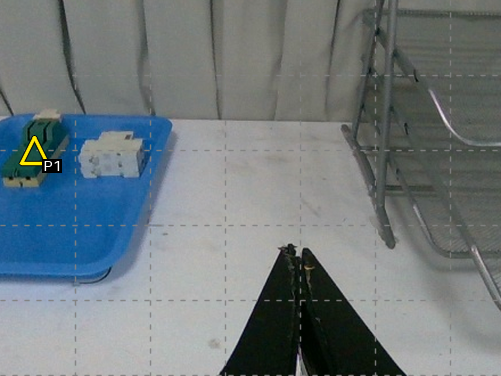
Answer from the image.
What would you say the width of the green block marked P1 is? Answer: 5.6 centimetres
